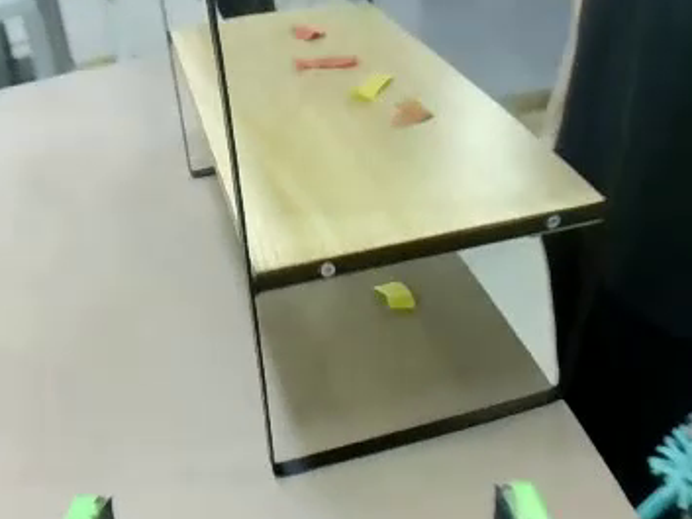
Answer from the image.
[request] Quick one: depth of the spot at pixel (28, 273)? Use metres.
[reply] 0.611 metres
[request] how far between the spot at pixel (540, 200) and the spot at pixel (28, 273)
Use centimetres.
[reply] 46.3 centimetres
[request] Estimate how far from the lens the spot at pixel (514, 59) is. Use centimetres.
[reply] 293.6 centimetres
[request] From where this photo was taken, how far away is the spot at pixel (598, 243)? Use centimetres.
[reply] 63.0 centimetres
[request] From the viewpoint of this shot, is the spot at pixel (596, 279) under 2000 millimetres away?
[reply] yes
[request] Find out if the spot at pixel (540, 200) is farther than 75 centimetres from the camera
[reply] no
